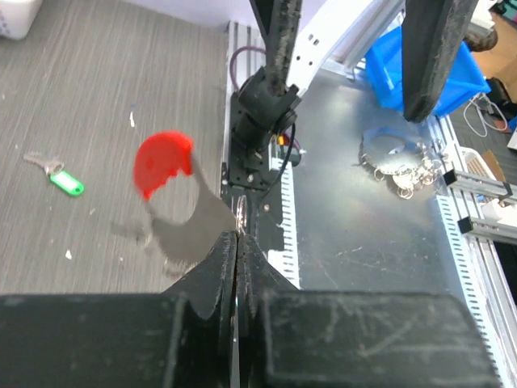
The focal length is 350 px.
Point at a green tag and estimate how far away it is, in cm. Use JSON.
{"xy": [63, 179], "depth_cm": 46.8}
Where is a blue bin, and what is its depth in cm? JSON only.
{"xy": [465, 84], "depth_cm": 75.7}
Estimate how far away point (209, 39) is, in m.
0.71
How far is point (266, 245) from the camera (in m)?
0.53
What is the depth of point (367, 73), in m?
0.83
